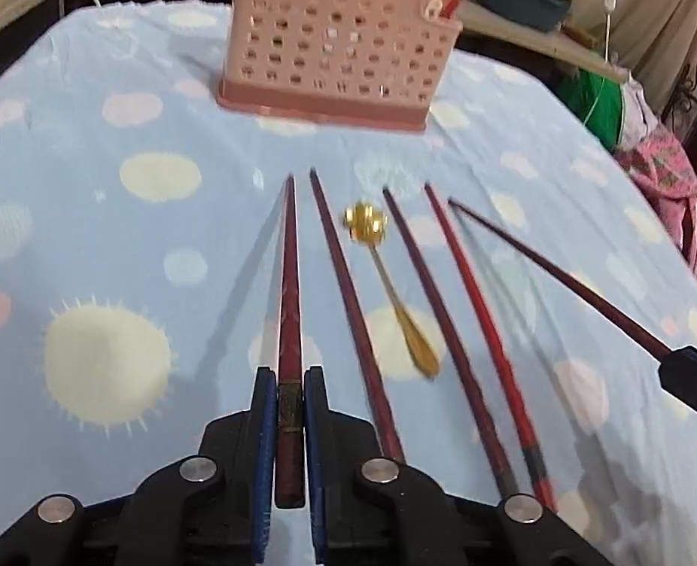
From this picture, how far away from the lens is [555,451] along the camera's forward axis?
21.5 cm

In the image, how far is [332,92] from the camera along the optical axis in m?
0.348

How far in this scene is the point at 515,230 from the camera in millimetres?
331

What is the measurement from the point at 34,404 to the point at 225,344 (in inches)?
3.68

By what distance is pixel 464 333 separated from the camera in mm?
252

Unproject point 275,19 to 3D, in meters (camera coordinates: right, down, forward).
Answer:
(-0.048, -0.191, 0.294)

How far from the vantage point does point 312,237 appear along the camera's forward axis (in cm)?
27.0

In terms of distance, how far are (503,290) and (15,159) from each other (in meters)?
0.337

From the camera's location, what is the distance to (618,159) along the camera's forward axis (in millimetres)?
1000

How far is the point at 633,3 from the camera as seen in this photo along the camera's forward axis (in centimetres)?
104.7

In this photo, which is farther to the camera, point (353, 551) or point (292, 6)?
point (292, 6)

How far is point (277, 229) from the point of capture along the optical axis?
0.876 ft

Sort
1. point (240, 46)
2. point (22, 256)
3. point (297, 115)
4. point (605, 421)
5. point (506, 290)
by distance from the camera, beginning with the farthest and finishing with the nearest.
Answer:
point (297, 115) > point (240, 46) > point (506, 290) > point (605, 421) > point (22, 256)

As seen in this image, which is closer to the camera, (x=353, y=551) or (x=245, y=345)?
(x=353, y=551)

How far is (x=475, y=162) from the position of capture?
38.3 cm

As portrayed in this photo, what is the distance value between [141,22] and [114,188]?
1.034 feet

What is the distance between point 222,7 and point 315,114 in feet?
1.020

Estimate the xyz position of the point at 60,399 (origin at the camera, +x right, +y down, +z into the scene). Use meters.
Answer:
(-0.121, 0.052, 0.166)

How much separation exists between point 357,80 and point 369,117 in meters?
0.037

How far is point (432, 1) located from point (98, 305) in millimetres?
369

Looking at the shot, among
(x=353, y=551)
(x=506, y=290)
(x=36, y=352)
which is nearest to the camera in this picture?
(x=353, y=551)

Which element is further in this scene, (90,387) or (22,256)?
(22,256)

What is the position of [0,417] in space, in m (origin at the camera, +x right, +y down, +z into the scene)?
(-0.145, 0.061, 0.150)
